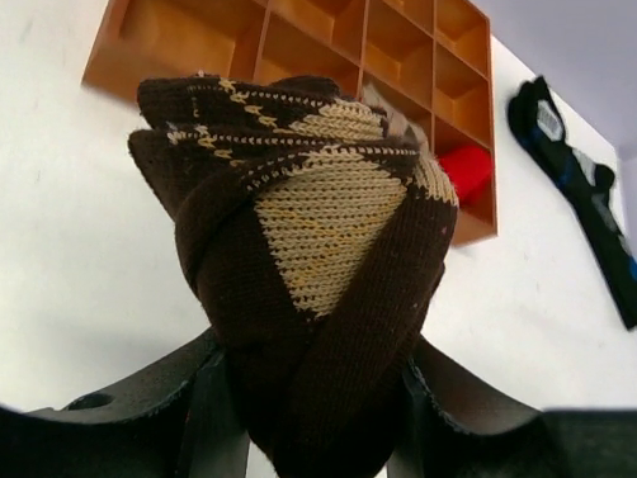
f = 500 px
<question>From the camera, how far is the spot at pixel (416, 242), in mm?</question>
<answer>96 millimetres.</answer>
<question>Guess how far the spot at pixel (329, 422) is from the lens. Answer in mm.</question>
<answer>94 millimetres.</answer>
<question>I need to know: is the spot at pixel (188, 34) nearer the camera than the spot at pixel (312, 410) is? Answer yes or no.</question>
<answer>No.</answer>
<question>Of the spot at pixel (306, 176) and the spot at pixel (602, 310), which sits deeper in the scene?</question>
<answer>The spot at pixel (602, 310).</answer>
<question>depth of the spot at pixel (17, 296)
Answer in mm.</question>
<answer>255 millimetres.</answer>
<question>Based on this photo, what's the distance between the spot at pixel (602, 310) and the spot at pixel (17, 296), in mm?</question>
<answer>657 millimetres.</answer>
